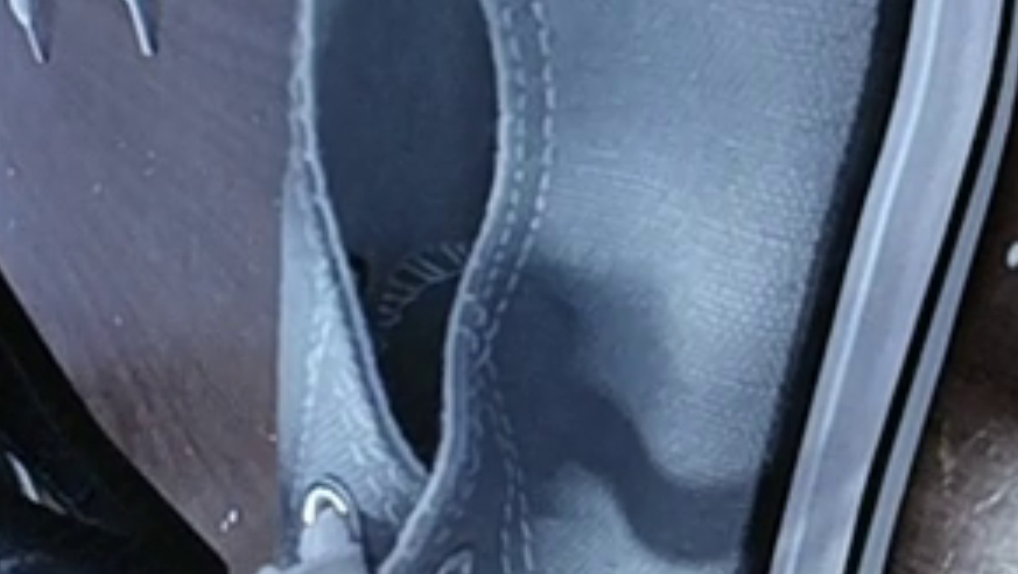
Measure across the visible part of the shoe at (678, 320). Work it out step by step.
True size ≈ 7.4 cm
Edge pixels: (284, 246), (937, 369)
Apparent size = √((937 - 284)² + (369 - 246)²) = 664 px
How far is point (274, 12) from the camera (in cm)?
27.5
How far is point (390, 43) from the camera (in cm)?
12.4
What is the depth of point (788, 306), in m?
0.114
